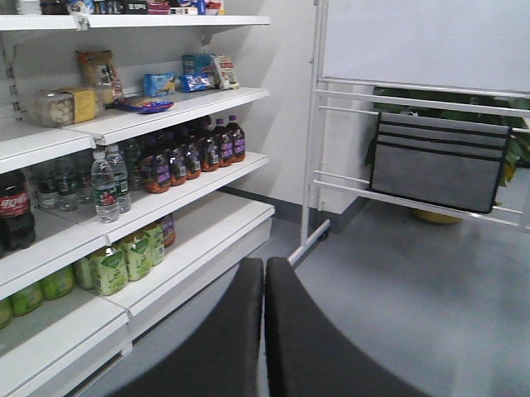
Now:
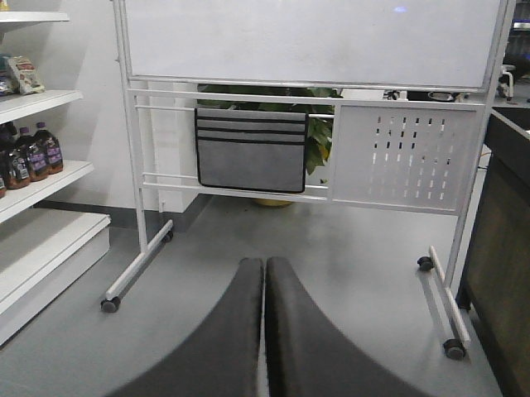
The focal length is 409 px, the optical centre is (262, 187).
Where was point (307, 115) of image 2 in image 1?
[510, 129]
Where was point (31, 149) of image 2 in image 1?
[223, 138]
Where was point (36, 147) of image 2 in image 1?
[227, 137]
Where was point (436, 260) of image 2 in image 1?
out of view
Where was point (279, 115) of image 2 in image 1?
[475, 126]
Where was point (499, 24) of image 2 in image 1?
out of view
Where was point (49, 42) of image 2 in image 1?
[245, 43]
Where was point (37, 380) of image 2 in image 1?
hidden
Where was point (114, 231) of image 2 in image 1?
[275, 222]
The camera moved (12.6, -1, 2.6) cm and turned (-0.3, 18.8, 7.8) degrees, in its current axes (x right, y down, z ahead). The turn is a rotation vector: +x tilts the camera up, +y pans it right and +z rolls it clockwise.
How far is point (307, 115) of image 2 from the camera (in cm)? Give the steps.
In image 1: (510, 129)
Lens distortion: small
Corrected for the turn = (510, 129) rotated by (0.3, -18.8, -7.8) degrees = (344, 113)
Shift in x = 344 − 307 = 37 px
Pixels from centre = 344 − 262 = 82 px
Depth = (focal length × move right − pixels from centre × move ahead) ÷ shift = (409 × 12.6 − 82 × 2.6) ÷ 37 = (5153.4 − 213.2) ÷ 37 = 4940.2 ÷ 37 = 133.5 cm
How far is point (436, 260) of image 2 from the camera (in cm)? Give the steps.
In image 1: out of view, so can't triangulate
Depth by eye ≈ 168.2 cm
